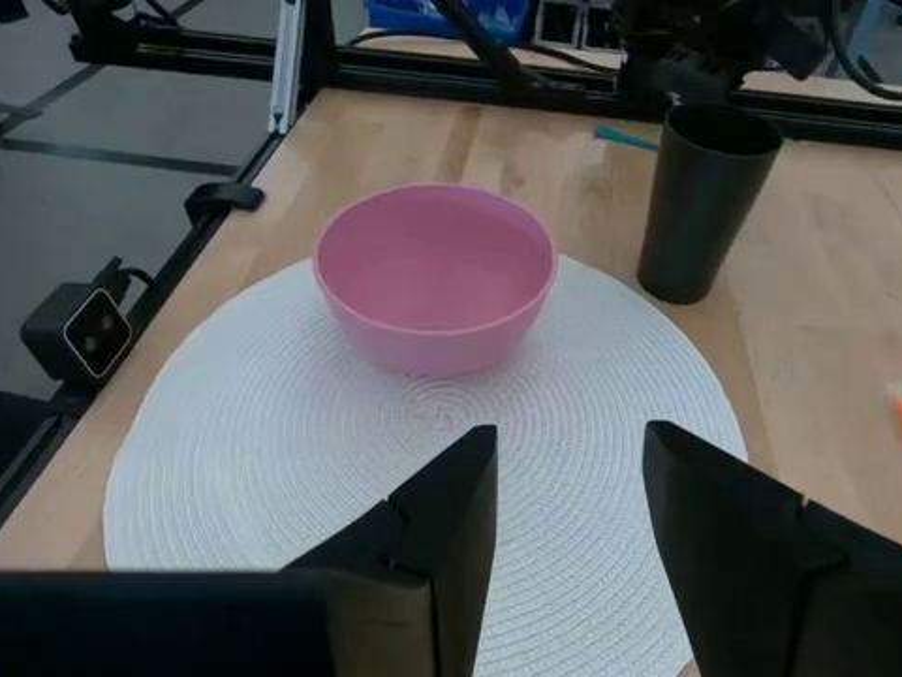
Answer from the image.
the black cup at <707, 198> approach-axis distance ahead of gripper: 31.3 cm
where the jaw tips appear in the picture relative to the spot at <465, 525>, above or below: above
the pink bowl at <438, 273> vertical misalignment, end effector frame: 5.3 cm down
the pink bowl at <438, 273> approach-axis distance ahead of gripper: 33.3 cm
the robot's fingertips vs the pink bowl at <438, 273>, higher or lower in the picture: lower
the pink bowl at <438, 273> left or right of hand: left
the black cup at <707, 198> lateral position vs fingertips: 12.1 cm to the right
